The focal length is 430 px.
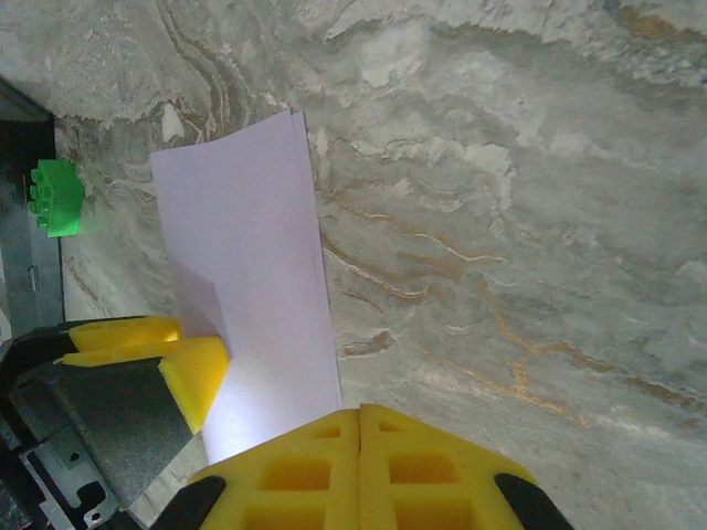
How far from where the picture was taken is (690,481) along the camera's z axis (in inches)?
3.69

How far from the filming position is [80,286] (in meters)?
0.350

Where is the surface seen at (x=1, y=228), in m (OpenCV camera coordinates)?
(-0.272, -0.029, 0.328)

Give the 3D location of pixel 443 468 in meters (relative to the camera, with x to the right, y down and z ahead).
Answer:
(0.015, 0.034, 0.071)

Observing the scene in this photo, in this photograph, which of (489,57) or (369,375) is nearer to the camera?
(489,57)

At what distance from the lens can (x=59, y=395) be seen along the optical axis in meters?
0.147

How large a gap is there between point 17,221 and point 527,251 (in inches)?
15.06

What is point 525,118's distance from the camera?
0.103 m

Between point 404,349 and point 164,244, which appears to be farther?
point 164,244

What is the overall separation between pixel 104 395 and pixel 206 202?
0.093m

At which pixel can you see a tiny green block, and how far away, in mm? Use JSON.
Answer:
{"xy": [54, 197], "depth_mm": 297}

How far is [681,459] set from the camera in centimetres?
9.4

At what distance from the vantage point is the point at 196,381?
0.585 ft

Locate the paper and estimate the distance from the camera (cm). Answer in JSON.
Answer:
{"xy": [250, 276], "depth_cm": 18.9}

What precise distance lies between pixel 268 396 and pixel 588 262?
0.148 metres

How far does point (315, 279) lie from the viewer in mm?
162

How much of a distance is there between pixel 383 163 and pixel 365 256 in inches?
1.22

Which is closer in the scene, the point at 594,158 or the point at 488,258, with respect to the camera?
the point at 594,158

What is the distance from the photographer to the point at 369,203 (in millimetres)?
139
